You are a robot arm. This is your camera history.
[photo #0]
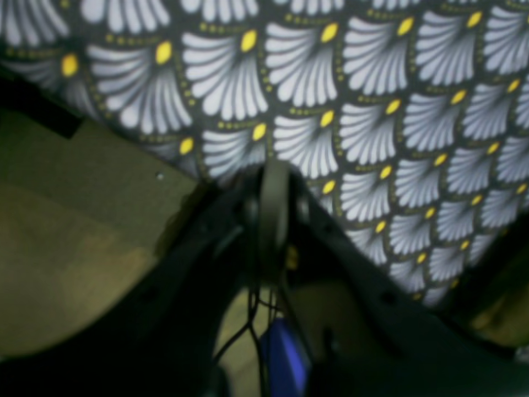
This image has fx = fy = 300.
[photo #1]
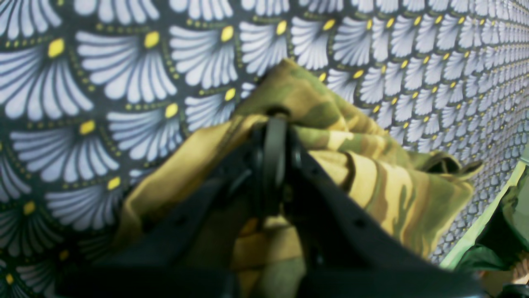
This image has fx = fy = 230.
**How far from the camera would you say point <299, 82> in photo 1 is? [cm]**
11.3 cm

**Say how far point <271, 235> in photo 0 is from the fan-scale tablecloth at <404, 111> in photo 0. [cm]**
7.3 cm

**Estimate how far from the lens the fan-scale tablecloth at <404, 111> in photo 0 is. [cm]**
11.8 cm

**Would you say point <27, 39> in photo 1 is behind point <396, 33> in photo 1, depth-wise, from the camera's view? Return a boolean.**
False

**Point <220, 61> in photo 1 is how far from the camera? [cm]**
10.2 cm

